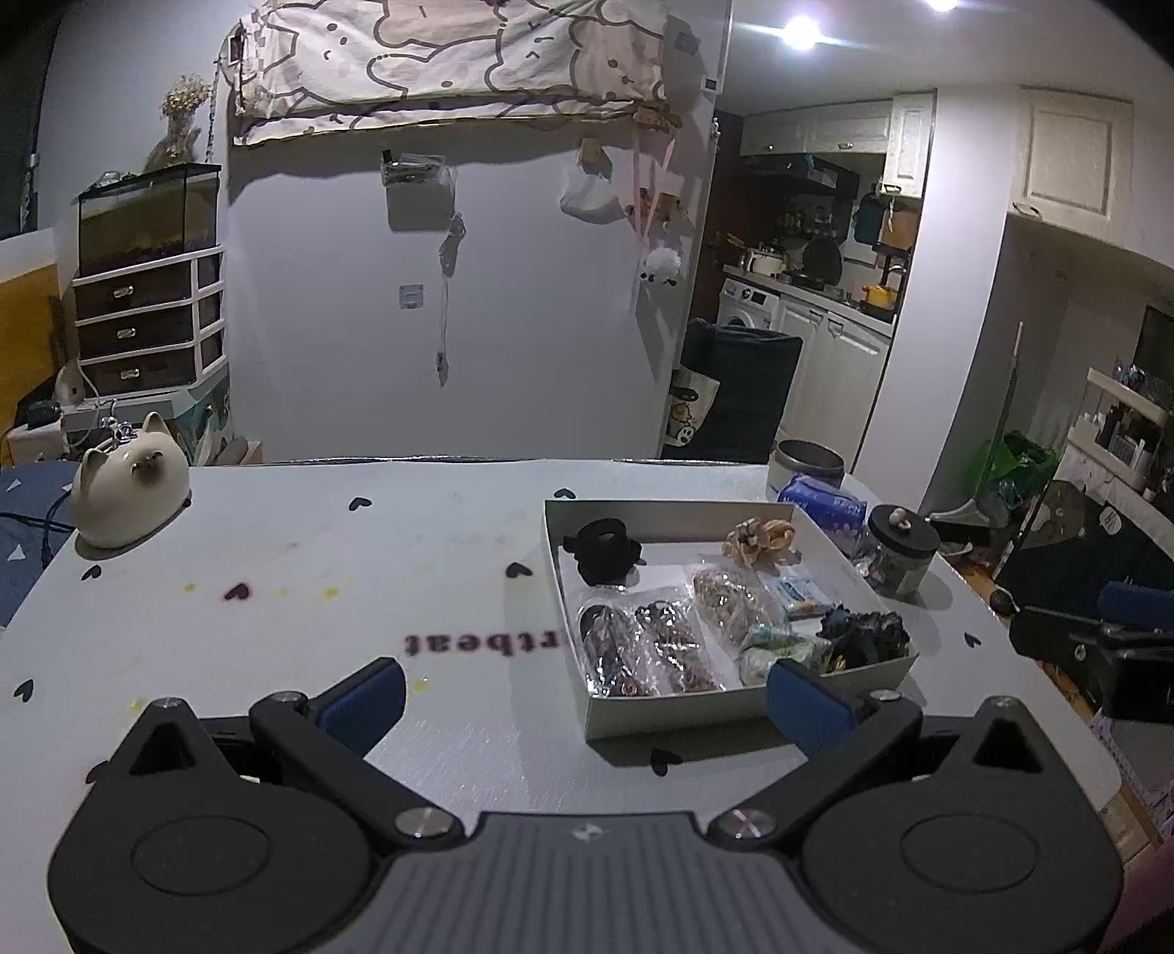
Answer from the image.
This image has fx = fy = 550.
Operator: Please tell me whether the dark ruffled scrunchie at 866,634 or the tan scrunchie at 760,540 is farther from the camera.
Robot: tan scrunchie
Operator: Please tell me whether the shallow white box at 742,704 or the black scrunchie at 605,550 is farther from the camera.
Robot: black scrunchie
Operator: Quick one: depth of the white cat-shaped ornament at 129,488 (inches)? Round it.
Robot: 19
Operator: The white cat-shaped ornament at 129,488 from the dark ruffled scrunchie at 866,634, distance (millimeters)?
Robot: 805
